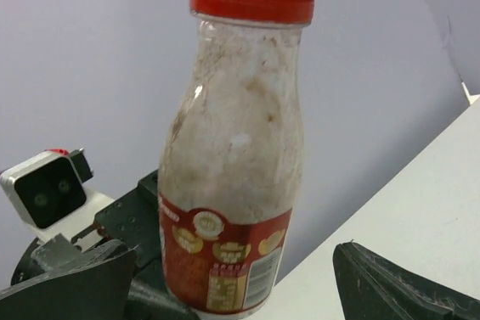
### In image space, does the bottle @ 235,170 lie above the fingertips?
Yes.

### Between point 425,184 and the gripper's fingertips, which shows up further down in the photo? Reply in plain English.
In the photo, the gripper's fingertips appear further down.

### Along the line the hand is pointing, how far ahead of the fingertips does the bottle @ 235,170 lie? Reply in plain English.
Projected onto the approach axis, the distance from the fingertips to the bottle @ 235,170 comes to 1.0cm.

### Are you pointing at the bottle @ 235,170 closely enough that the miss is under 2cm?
no

